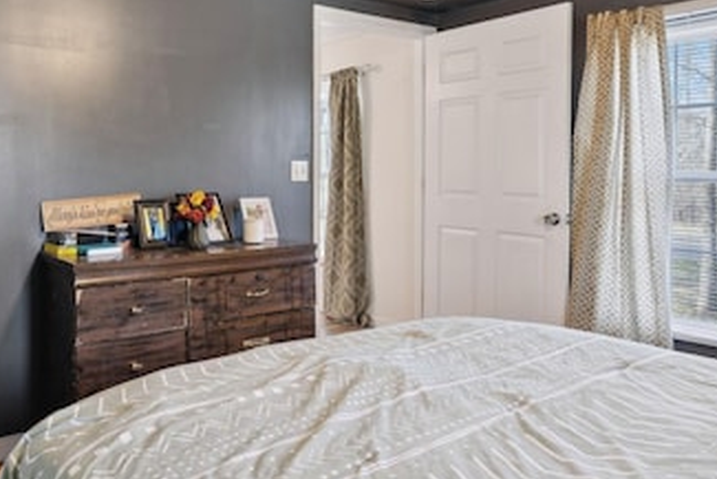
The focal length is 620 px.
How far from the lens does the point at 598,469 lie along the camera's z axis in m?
1.16

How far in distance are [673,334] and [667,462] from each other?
2.36 m

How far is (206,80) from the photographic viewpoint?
9.79ft

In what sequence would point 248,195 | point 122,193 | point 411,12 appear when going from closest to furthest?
point 122,193, point 248,195, point 411,12

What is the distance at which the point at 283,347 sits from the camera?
1682mm

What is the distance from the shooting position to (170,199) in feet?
9.43

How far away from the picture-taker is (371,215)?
460cm

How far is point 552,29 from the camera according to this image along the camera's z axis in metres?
3.36

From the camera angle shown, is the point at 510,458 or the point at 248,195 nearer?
the point at 510,458

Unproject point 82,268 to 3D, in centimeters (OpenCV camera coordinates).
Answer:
(-103, 11, 217)

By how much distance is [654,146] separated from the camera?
3.23 m

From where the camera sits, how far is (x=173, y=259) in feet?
8.03

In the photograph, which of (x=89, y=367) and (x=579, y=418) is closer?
(x=579, y=418)

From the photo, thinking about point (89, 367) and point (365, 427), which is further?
point (89, 367)

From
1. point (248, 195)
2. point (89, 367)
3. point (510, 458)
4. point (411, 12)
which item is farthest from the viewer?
point (411, 12)

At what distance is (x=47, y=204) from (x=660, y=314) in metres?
2.82

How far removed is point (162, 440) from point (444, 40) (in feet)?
10.6

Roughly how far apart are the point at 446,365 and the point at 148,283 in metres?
1.27

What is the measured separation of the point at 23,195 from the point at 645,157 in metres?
2.85

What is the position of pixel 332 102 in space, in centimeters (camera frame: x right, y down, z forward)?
(-23, -107, 479)

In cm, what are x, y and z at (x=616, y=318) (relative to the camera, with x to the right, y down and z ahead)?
(116, 35, 331)

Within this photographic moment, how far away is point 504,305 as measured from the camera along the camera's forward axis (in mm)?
3660

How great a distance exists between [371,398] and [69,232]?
1726mm
